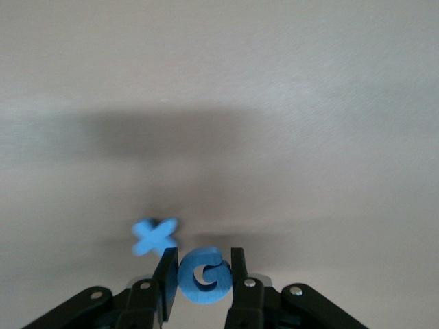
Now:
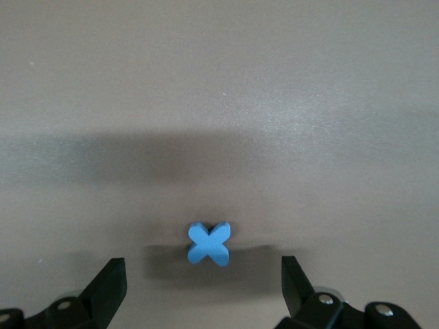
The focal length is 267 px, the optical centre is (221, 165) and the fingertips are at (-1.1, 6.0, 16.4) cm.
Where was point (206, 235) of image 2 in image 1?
[150, 230]
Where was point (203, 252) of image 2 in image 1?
[147, 246]
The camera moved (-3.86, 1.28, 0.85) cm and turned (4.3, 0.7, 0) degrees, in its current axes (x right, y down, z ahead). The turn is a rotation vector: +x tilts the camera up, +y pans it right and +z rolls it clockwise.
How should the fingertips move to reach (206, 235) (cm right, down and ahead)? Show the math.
Match in image 1: (150, 230)
Lens distortion: small
Without the rotation = (150, 230) rotated by (-4.3, -0.7, 0) degrees = (145, 252)
Shift in x = 145 - 206 = -61 px
Pixels from centre = 145 - 221 = -76 px
Depth = (focal length * move right - pixels from centre * move ahead) / shift = (267 * (-3.86) - (-76) * 0.85) / (-61) = (-1030.62 - (-64.6)) / (-61) = -966.02 / (-61) = 15.8 cm
Right of the camera = (x - centre x) * depth / focal length = (206 - 221) * 15.8 / 267 = -0.9 cm
Down from the camera = (y - centre y) * depth / focal length = (235 - 165) * 15.8 / 267 = 4.1 cm
From the fingertips = (right, down, depth) - fingertips = (-0.9, 4.1, 15.8) - (-1.1, 6.0, 16.4) = (0.2, -1.9, -0.6) cm
Would the fingertips close on that exact spot? no
